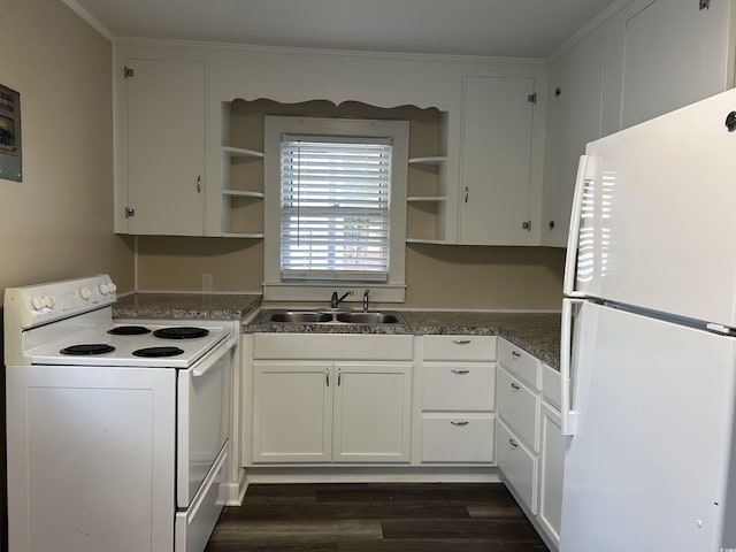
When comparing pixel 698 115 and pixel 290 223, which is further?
pixel 290 223

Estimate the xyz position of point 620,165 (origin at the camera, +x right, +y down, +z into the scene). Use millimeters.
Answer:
(667, -293, 1435)

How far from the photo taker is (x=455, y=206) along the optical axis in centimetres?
316

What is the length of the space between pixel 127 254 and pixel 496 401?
231 cm

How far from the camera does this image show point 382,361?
289 centimetres

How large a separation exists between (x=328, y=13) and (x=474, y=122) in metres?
1.06

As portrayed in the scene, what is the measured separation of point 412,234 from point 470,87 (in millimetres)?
937

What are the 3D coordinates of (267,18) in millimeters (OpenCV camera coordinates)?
(-485, -1240, 2617)

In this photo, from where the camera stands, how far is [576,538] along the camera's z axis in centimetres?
163

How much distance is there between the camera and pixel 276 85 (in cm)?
304

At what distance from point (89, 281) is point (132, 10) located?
4.28ft

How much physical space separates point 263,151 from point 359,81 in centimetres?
74

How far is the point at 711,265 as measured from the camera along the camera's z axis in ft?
3.51

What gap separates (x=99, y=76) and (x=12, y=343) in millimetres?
1548

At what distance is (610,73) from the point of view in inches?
94.7

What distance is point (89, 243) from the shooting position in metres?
2.71

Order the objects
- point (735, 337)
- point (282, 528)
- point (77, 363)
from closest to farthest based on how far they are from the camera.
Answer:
point (735, 337)
point (77, 363)
point (282, 528)

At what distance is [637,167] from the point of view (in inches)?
52.9

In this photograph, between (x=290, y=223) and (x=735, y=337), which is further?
(x=290, y=223)

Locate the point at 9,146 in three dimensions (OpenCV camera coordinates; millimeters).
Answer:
(-1324, -478, 2006)

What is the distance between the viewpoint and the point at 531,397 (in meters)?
2.42

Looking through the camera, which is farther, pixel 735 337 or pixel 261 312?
pixel 261 312

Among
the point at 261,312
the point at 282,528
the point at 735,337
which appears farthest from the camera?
the point at 261,312
